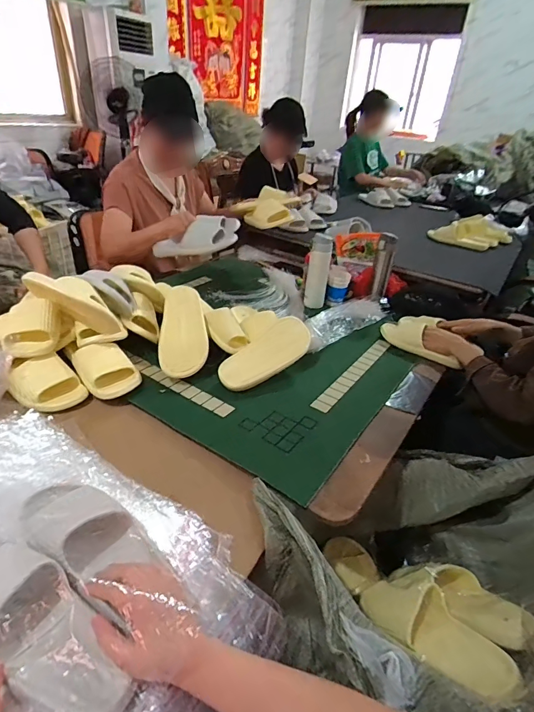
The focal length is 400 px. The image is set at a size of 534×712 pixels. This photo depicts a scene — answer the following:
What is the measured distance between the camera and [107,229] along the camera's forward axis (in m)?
1.314

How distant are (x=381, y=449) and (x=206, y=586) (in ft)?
1.301

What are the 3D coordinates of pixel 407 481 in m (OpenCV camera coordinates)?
(0.286, 0.255, 0.811)

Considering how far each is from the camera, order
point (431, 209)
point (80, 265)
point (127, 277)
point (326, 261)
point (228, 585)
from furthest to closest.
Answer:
1. point (431, 209)
2. point (80, 265)
3. point (326, 261)
4. point (127, 277)
5. point (228, 585)

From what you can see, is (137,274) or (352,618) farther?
(137,274)

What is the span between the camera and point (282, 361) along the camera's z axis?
0.911 meters

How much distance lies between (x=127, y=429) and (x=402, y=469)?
547 mm

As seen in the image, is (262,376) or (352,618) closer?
(352,618)

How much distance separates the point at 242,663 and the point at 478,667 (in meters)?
0.355

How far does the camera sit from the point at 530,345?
2.891 feet

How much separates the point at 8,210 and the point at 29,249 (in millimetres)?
129

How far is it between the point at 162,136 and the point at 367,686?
1486 mm

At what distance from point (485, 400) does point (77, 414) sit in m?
0.896

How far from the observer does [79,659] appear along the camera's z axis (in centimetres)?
40.9

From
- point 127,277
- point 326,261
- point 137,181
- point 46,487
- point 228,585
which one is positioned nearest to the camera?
point 228,585

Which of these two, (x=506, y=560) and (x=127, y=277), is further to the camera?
(x=127, y=277)

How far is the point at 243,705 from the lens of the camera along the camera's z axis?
0.393 metres

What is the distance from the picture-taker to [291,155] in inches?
77.31

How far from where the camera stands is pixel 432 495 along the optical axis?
79.0 cm

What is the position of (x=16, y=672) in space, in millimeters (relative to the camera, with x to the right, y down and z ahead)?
(-248, 313, 395)

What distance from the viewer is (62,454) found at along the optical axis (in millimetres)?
636

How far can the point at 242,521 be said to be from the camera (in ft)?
2.081

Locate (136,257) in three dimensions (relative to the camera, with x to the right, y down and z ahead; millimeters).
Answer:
(-434, -327, 1330)
